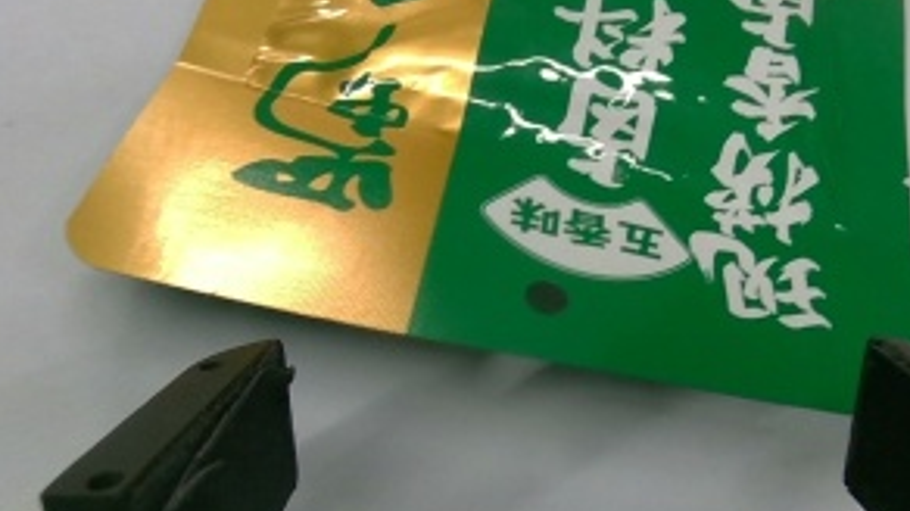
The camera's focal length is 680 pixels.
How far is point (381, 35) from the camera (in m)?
0.146
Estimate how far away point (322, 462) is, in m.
0.124
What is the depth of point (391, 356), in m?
0.133
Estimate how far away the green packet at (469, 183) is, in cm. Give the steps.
Actual span ≈ 17.0 cm
Opposite edges: (98, 183), (905, 183)
Span in pixels = 905 − 98 = 807 px
Distance from the camera = focal length × actual span ÷ span in pixels = 680 × 17.0 ÷ 807 = 14.3 cm
